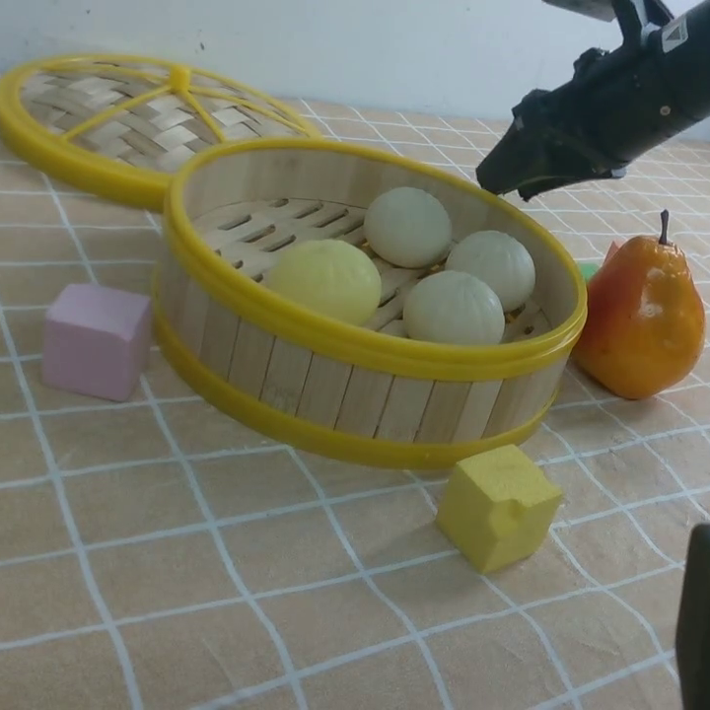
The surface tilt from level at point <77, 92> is 12°.
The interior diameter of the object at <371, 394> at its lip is 21.3 cm.
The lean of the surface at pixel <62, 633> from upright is 90°.
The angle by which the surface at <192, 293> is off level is 87°.
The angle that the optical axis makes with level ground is 32°.
